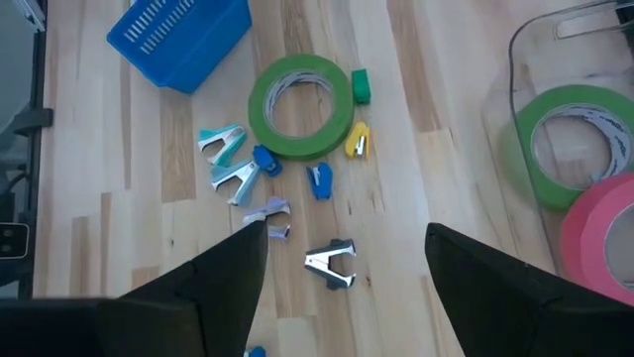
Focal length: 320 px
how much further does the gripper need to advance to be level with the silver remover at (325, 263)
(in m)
0.183 m
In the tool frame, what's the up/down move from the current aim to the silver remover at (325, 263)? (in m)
down by 0.139 m
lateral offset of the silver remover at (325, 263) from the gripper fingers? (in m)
left by 0.004 m
